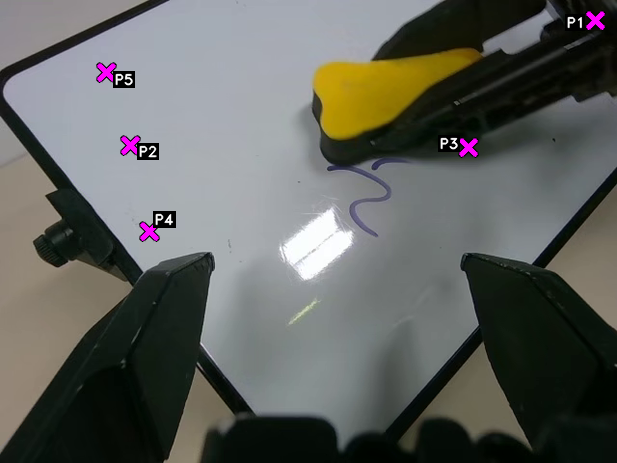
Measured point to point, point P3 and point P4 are 0.133 meters apart.
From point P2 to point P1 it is 0.162 meters.
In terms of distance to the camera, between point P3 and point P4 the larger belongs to point P3.
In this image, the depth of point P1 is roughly 0.112 meters.
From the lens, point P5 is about 0.160 meters away.
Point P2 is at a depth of 0.148 meters.
